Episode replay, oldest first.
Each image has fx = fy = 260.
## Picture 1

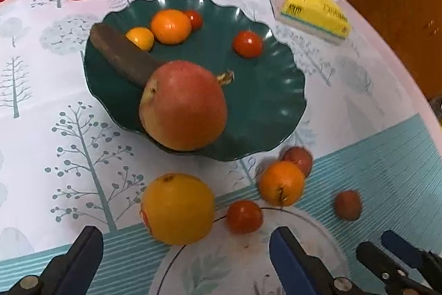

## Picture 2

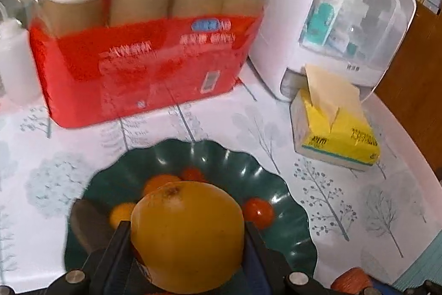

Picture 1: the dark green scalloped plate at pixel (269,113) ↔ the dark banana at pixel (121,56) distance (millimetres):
159
